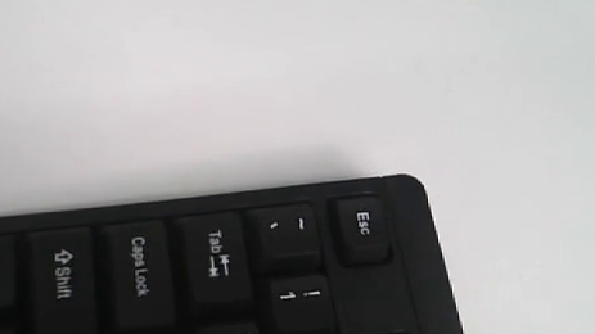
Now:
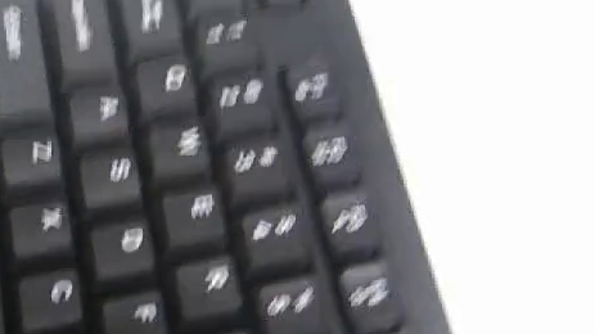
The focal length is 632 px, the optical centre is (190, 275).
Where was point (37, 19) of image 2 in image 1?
[92, 252]
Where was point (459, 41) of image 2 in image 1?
[562, 283]
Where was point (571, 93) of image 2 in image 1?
out of view
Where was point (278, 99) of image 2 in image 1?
out of view
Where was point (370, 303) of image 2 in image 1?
out of view
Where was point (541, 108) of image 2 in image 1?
out of view
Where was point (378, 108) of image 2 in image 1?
out of view
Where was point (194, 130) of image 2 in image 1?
out of view
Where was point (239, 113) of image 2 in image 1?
out of view
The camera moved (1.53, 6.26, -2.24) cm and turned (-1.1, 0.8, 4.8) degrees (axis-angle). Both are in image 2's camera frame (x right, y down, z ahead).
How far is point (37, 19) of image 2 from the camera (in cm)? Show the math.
Same point in image 1: (92, 252)
Lens distortion: small
Without the rotation = (92, 252) rotated by (1.1, -0.8, -4.8) degrees = (81, 248)
Parallax in y = 248 − 19 = 229 px
Pixels from centre = 248 − 275 = -27 px
Depth = (focal length × move down − pixels from centre × move ahead) / parallax = (632 × 6.26 − (-27) × (-2.24)) / 229 = (3956.32 − 60.48) / 229 = 3895.84 / 229 = 17.0 cm
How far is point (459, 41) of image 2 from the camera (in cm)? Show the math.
Same point in image 1: (562, 283)
Lens distortion: small
Without the rotation = (562, 283) rotated by (1.1, -0.8, -4.8) degrees = (549, 240)
Parallax in y = 240 − 41 = 199 px
Pixels from centre = 240 − 275 = -35 px
Depth = (focal length × move down − pixels from centre × move ahead) / parallax = (632 × 6.26 − (-35) × (-2.24)) / 199 = (3956.32 − 78.4) / 199 = 3877.92 / 199 = 19.5 cm
